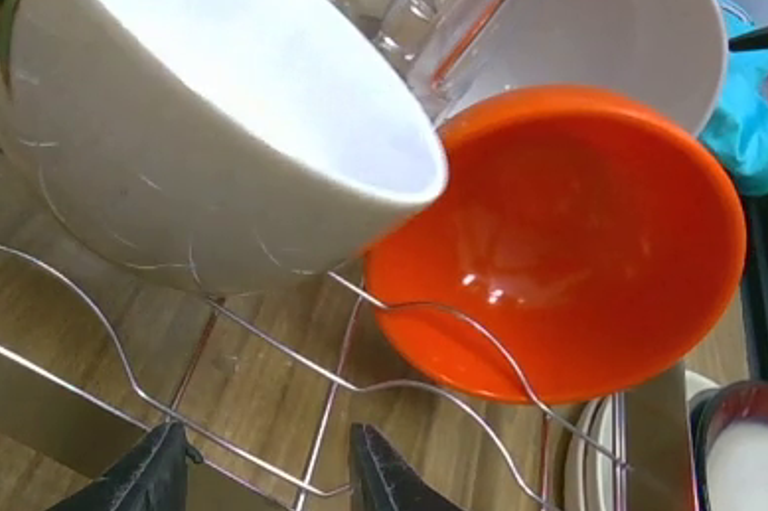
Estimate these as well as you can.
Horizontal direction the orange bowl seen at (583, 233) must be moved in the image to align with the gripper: left.
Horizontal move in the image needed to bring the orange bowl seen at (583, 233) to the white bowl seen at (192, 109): left.
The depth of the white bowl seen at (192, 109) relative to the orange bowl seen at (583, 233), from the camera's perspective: closer.
